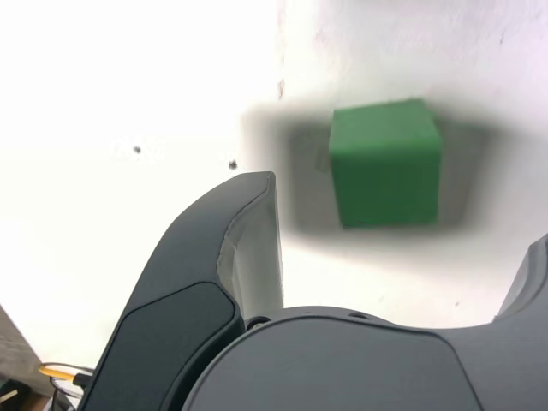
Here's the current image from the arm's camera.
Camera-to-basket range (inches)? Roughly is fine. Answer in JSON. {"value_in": null}
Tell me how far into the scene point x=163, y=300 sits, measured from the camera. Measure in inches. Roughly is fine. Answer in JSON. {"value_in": 3}
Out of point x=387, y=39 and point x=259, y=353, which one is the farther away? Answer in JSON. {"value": "point x=387, y=39"}
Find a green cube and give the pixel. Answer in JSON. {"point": [385, 162]}
